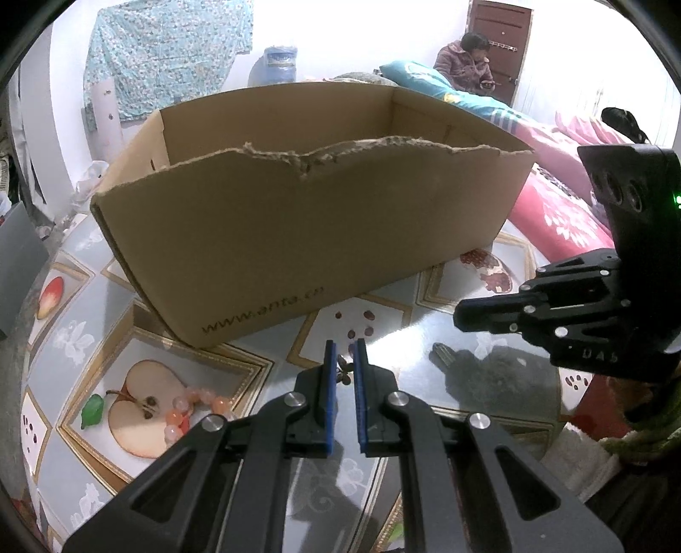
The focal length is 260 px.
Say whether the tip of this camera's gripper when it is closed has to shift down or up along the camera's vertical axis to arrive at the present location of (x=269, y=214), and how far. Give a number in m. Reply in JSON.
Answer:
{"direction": "up", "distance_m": 0.064}

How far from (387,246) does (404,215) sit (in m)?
0.023

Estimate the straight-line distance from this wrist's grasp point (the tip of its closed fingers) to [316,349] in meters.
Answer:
0.031

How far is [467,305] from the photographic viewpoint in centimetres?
15.6

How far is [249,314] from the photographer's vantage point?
143mm

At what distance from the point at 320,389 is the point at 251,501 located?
0.049m

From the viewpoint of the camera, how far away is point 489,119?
1.693ft

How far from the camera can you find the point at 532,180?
34.4 centimetres

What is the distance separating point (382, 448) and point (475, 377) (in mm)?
115

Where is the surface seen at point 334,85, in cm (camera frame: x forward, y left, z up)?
(24.6, 0.7, 24.2)

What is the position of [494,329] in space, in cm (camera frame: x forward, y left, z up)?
(14.2, -9.6, -2.7)

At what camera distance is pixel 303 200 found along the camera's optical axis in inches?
3.99

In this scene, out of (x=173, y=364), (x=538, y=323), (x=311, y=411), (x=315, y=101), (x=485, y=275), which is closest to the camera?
(x=311, y=411)

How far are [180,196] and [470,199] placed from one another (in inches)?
6.75

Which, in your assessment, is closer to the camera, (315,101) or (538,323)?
(538,323)

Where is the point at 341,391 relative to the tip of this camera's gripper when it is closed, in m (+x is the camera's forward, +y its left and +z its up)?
(0.012, -0.001, -0.025)

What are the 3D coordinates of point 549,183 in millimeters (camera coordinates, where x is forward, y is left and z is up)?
(373, -422, 208)

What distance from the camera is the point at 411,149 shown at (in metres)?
0.104

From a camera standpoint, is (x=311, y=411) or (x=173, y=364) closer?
(x=311, y=411)

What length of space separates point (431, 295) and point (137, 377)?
22.2cm

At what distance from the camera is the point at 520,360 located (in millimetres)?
161

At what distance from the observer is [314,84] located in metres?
0.236

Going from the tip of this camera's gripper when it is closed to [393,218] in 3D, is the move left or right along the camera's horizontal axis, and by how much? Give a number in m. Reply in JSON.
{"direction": "right", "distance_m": 0.029}

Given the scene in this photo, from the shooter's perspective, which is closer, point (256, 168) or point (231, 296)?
point (256, 168)

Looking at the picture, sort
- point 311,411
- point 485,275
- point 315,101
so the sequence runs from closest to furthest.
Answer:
point 311,411 → point 485,275 → point 315,101

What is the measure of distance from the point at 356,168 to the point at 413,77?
84.6 cm

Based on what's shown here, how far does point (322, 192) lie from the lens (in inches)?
4.06
